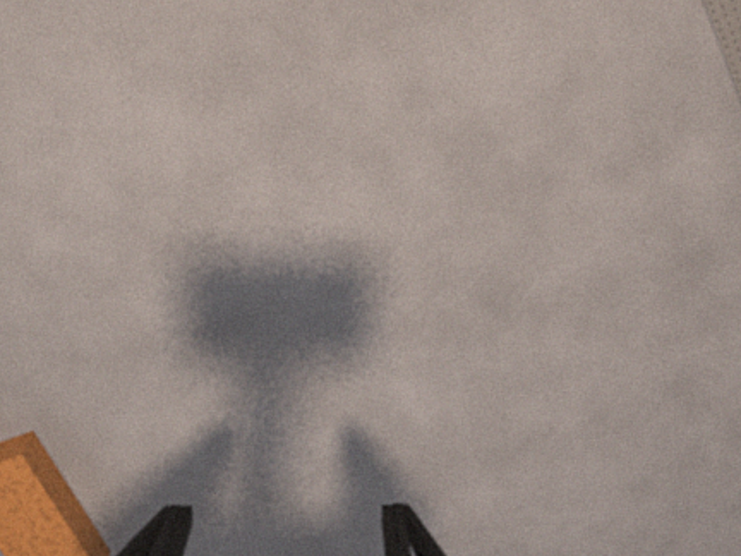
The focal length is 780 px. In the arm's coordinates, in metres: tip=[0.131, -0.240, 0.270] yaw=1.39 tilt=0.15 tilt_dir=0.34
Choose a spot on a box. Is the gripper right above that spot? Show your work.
Box: pixel (31, 515)
Going straight down, the gripper lands at: (279, 222)
Offset right in the image ≈ -0.118 m
Offset up in the image ≈ -0.133 m
Image right, in the arm's axes = (cos(yaw), sin(yaw)) = (cos(1.39), sin(1.39)) = (0.180, 0.984)
Image up, in the arm's axes = (-sin(yaw), cos(yaw)) = (-0.984, 0.180)
Move = offset right × image right + offset up × image up = -0.118 × (0.180, 0.984) + (-0.133) × (-0.984, 0.180) = (0.110, -0.140) m
Goal = tip + move = (0.131, -0.240) + (0.110, -0.140) = (0.241, -0.380) m
Length of the move = √(0.110² + (-0.140)²) = 0.178 m
Lined up (within 0.02 m)? 0.178 ≥ 0.02, so no
